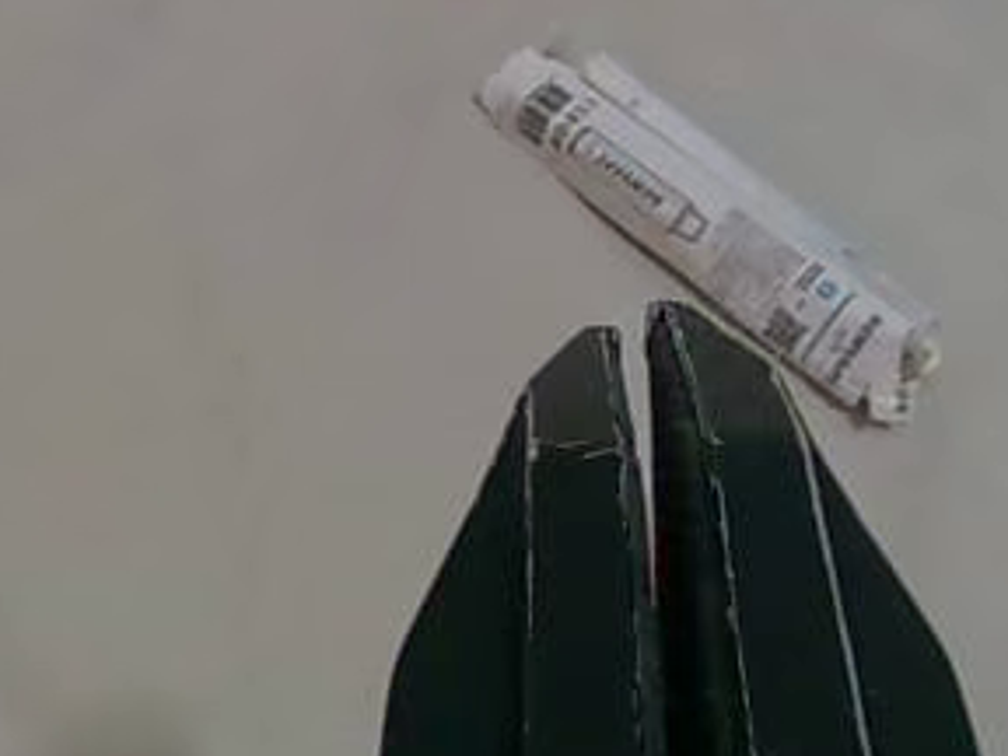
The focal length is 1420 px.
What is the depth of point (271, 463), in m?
0.348
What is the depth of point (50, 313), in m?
0.376
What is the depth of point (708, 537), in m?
0.080
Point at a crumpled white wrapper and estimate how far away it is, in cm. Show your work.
Pixel: (708, 229)
Edge pixels: (512, 57), (915, 388)
Apparent size = √((915 - 512)² + (388 - 57)²) = 522 px
Real size ≈ 14.7 cm
Depth = focal length · real size / apparent size = 1420 · 14.7 / 522 = 40.0 cm
